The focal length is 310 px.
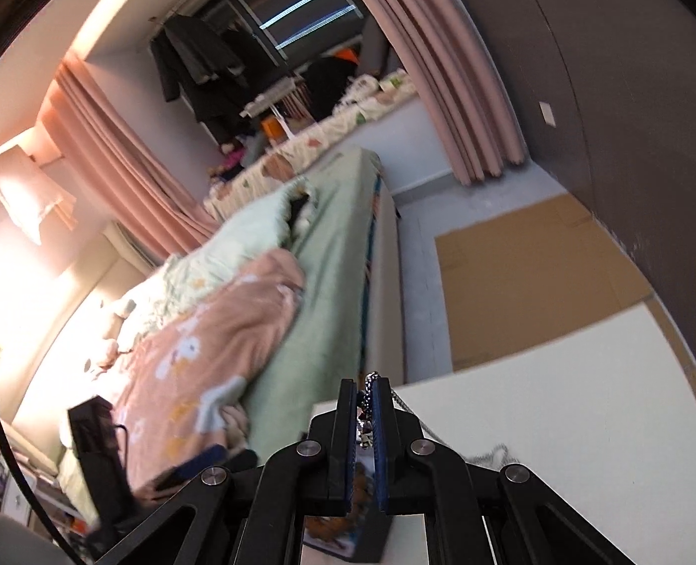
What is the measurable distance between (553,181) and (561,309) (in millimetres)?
778

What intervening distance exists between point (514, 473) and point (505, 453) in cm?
21.7

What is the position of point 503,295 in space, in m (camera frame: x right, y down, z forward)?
(0.494, 0.033, 0.893)

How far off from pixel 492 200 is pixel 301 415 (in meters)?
1.308

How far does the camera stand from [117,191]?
164.2 cm

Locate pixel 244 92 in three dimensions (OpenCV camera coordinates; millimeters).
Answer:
(-827, -1528, 2004)

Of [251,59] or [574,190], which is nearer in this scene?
[574,190]

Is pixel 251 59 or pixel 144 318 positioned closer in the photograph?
pixel 144 318

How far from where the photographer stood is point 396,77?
128.9 cm

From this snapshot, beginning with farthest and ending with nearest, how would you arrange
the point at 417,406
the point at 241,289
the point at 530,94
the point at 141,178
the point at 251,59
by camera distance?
1. the point at 251,59
2. the point at 141,178
3. the point at 530,94
4. the point at 241,289
5. the point at 417,406

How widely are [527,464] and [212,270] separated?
3.057ft

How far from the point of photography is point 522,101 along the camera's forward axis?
3.502 ft

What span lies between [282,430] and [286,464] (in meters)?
0.368

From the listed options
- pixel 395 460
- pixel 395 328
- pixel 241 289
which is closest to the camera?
pixel 395 460

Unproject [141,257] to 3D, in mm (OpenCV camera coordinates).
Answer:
(-1632, -232, 2031)

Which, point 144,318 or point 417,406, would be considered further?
point 144,318

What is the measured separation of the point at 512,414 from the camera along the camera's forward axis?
0.802 feet

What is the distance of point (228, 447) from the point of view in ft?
1.270

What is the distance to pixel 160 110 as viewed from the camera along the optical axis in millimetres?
1743

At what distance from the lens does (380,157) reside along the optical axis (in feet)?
5.119

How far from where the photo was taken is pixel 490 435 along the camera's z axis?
242 mm

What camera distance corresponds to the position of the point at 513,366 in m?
0.281

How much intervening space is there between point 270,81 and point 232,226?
6.009 ft
